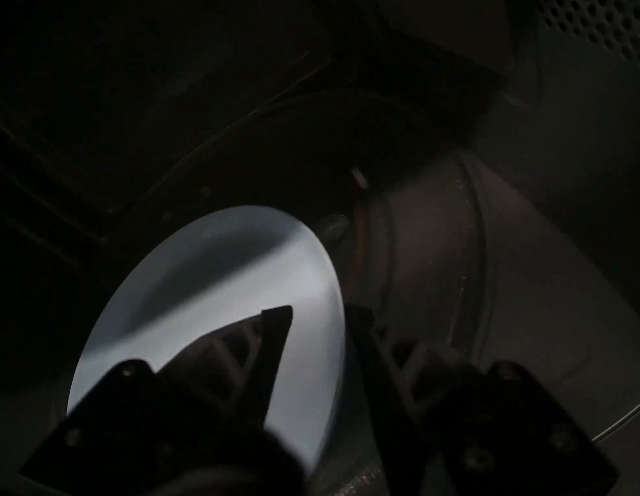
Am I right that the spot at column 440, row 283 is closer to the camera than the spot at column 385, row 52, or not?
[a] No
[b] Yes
[b]
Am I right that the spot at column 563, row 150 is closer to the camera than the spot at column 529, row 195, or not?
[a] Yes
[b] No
[a]
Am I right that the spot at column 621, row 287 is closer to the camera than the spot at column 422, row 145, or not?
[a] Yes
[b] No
[a]
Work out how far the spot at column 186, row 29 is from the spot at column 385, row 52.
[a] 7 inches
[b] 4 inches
[a]
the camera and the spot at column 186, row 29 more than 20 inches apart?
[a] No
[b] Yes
[a]
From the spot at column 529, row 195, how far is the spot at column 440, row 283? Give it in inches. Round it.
2 inches
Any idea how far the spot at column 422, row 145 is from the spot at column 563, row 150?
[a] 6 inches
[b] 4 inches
[b]
